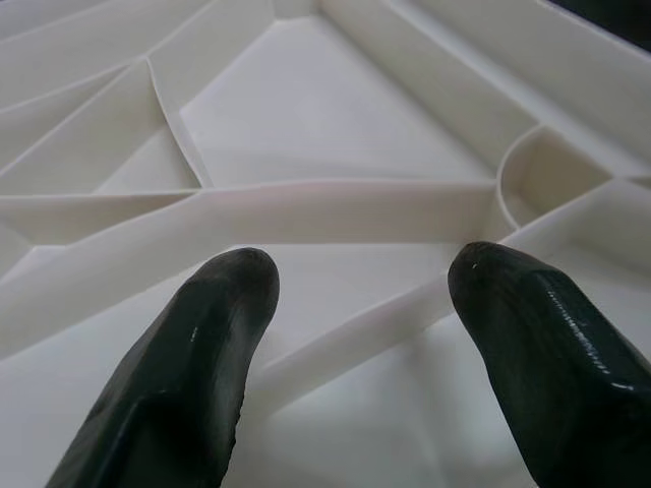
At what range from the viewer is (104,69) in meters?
0.182

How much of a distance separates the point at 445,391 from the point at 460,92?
107mm

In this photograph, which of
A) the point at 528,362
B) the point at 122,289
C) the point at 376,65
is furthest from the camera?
the point at 376,65

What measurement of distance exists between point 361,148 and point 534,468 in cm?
12.4

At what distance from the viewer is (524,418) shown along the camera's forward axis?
69mm

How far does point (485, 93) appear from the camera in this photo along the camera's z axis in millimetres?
145

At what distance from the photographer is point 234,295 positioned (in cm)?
7.6

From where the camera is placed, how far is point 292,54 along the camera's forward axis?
0.206 m

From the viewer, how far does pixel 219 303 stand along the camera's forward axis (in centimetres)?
7.0

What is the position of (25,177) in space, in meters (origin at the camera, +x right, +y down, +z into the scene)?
(-0.108, -0.023, 0.150)

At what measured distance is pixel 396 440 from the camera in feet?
0.345

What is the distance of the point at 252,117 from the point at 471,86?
0.091m

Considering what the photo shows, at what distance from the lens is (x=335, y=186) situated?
128mm

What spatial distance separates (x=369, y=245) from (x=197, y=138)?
0.304 feet

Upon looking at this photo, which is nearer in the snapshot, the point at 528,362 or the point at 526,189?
the point at 528,362

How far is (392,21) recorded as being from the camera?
0.583 ft

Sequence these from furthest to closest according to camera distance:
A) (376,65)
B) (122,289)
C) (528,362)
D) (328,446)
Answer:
1. (376,65)
2. (122,289)
3. (328,446)
4. (528,362)

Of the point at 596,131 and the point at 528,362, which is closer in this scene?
the point at 528,362

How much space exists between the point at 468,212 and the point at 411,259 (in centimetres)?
2.4

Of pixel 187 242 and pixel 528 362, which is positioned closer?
pixel 528 362

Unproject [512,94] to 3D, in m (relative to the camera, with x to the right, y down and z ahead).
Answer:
(0.061, -0.049, 0.139)

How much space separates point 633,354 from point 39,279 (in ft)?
0.495

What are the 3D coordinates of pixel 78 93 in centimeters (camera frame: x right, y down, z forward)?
(-10.0, -6.0, 16.9)
